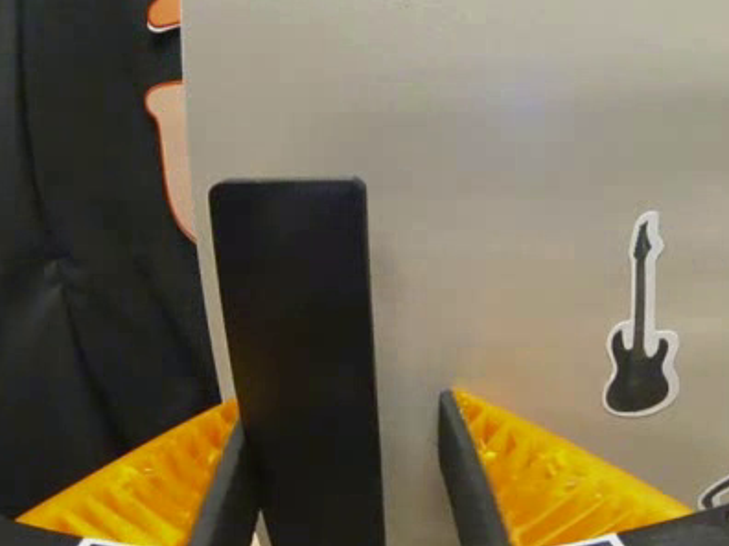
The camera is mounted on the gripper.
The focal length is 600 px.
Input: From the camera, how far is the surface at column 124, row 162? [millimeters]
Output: 880 mm
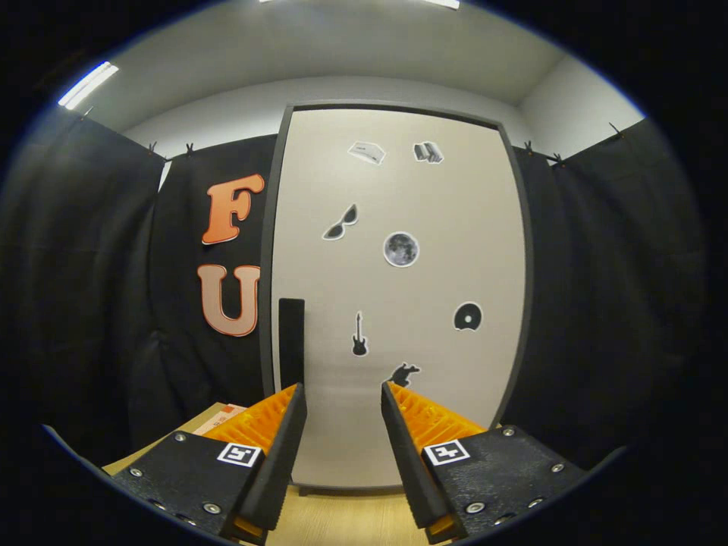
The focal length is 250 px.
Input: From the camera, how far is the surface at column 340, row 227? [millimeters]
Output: 311 mm
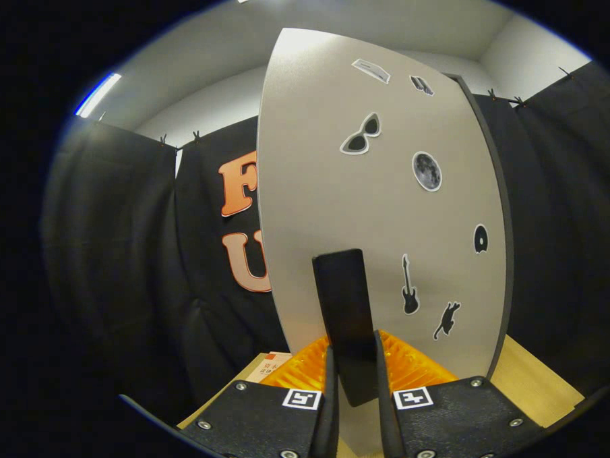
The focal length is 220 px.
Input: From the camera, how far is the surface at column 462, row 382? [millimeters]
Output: 50 mm
